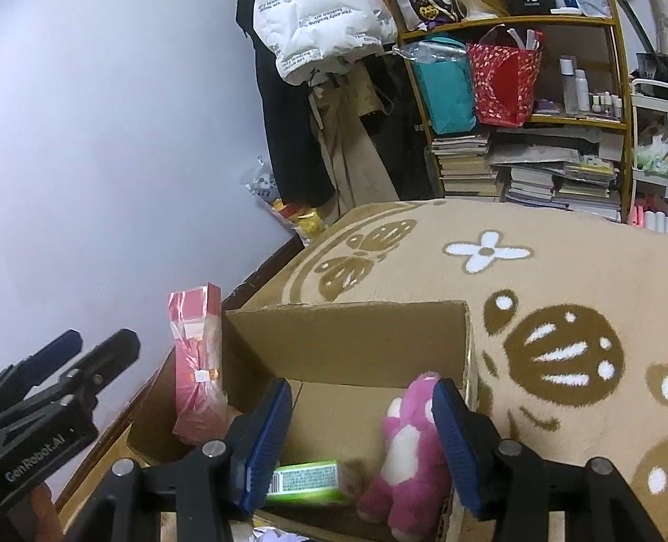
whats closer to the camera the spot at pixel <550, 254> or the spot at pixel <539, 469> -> The spot at pixel <539, 469>
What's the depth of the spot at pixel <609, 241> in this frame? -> About 0.305 m
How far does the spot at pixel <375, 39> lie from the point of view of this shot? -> About 0.686 m
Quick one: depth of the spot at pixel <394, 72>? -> About 1.035 m
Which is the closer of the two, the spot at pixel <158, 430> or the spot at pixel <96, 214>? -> The spot at pixel <158, 430>
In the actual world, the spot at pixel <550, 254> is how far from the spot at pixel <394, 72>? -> About 1.013 m
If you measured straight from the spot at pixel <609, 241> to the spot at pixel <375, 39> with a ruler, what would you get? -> About 0.726 m
